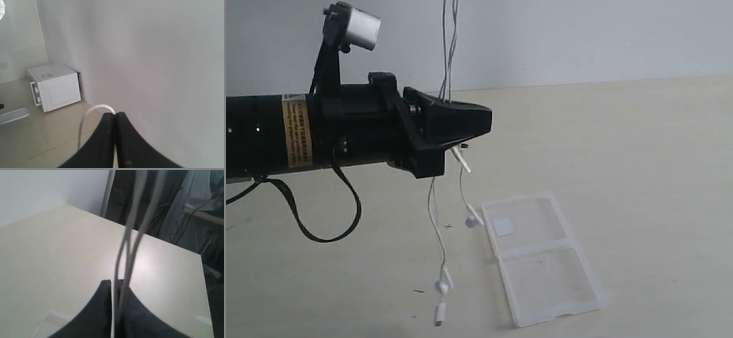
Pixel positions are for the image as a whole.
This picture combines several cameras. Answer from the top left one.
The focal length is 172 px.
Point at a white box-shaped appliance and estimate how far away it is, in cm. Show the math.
Position in the image: (52, 88)
Opposite edges: (32, 91), (78, 80)
Span in the image = sqrt((78 - 32)**2 + (91 - 80)**2) = 47 px
Physical span ~ 35.1 cm
Distance = focal length * physical span / span in the image = 172 * 35.1 / 47 = 128.5 cm
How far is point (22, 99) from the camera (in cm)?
154.4
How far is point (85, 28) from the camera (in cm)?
103.0
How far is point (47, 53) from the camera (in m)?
1.989
